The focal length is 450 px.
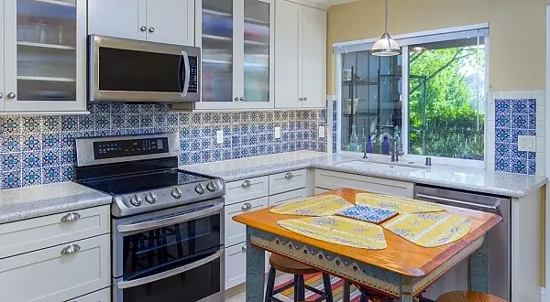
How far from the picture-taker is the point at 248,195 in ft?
10.8

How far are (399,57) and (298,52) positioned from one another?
0.89m

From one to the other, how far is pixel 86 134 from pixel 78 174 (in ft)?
0.90

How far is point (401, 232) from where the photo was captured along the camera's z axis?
75.5 inches

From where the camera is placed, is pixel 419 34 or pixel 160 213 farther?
pixel 419 34

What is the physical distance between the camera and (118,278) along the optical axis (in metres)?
2.48

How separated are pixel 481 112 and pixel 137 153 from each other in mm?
2597

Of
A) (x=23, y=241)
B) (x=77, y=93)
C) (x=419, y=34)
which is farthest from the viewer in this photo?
(x=419, y=34)

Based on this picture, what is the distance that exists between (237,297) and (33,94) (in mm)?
1932

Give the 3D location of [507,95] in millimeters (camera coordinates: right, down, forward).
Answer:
(1667, -398, 3195)

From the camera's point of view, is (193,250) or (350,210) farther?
(193,250)

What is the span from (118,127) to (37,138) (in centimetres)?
53

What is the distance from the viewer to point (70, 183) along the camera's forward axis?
9.29 ft

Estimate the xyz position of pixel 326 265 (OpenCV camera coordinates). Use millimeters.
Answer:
(213, 473, 1831)

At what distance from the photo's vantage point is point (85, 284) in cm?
238

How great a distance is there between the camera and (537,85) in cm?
304

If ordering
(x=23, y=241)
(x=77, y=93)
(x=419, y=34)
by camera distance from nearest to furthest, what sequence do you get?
1. (x=23, y=241)
2. (x=77, y=93)
3. (x=419, y=34)

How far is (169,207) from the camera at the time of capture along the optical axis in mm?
2643

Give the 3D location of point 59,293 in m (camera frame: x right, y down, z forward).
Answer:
(-1.11, 0.74, 2.30)

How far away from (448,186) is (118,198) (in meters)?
2.03

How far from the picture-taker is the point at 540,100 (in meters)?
3.03

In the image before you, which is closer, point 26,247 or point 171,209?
point 26,247

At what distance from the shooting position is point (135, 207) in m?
2.47
